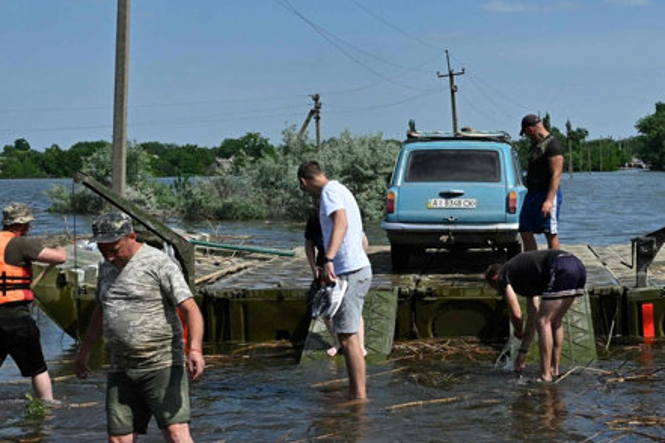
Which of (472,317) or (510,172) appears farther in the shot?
(510,172)

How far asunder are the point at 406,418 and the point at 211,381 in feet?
9.62

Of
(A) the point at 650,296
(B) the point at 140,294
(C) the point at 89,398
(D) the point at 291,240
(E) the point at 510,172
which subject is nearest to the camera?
(B) the point at 140,294

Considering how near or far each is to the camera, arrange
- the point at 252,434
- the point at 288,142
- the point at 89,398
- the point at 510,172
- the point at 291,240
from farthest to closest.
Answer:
the point at 288,142, the point at 291,240, the point at 510,172, the point at 89,398, the point at 252,434

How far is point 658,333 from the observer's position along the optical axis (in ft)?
44.3

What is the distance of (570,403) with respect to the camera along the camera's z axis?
403 inches

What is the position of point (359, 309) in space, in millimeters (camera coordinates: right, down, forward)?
(233, 746, 9994)

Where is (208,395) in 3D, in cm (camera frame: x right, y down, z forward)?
(-116, 165, 1135)

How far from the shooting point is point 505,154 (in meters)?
17.5

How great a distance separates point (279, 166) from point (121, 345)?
1728 inches

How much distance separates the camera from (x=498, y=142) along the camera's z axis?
699 inches

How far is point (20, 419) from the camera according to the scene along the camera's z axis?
1026 cm

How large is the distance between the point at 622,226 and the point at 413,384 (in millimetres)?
31993

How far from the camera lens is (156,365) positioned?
666 centimetres

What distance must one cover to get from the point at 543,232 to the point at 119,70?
1387 centimetres

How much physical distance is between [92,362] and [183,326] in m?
6.61

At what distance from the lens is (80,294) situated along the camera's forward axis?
45.6 feet

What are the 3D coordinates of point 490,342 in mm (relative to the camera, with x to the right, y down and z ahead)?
(1827, 1404, 13513)

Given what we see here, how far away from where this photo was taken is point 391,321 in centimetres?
1298

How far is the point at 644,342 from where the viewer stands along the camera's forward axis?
44.1ft

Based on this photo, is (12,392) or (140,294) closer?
(140,294)

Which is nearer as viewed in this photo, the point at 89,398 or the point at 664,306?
the point at 89,398

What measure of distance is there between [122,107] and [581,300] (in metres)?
13.9
